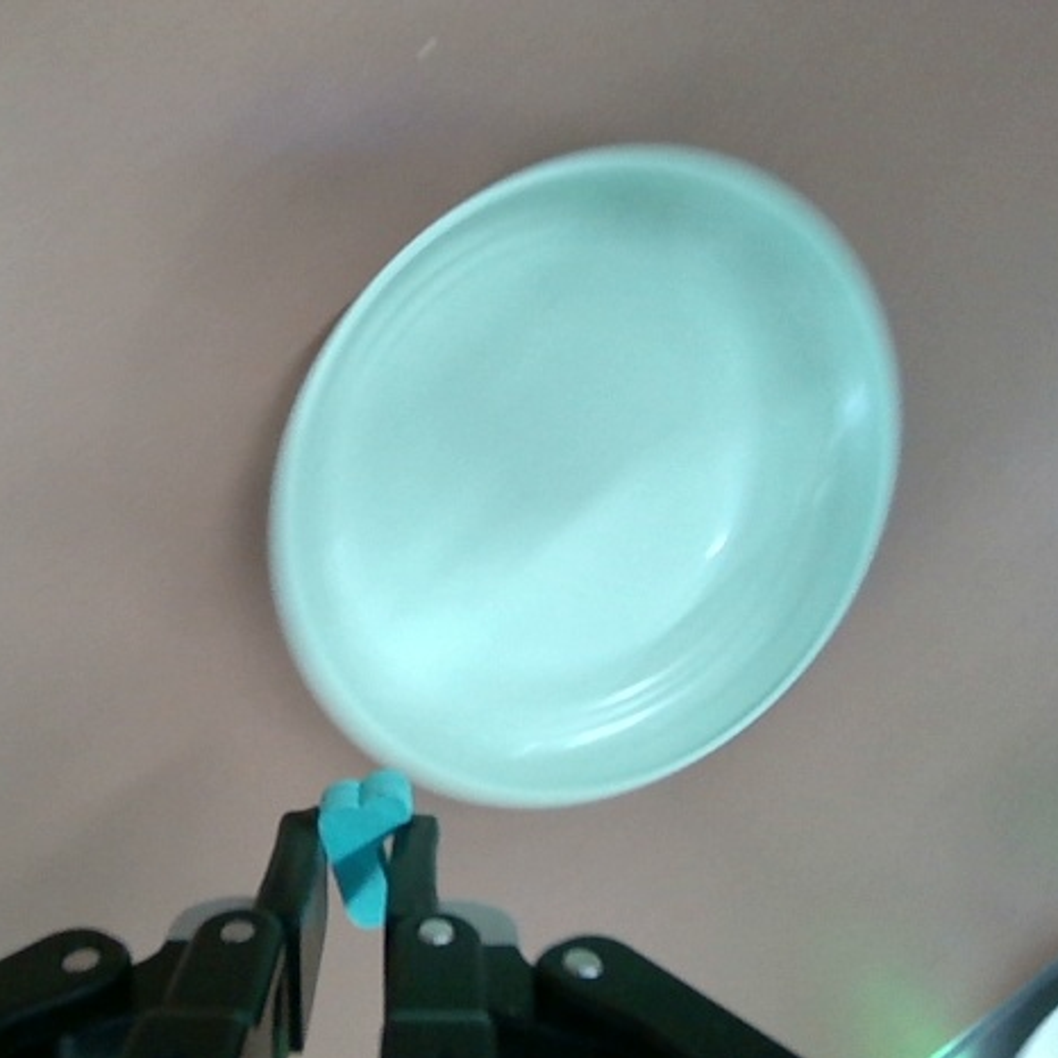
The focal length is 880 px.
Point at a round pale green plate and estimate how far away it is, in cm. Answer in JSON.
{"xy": [584, 477], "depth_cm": 27.6}
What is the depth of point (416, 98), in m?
0.229
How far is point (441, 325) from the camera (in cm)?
24.6
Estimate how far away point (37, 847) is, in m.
0.277
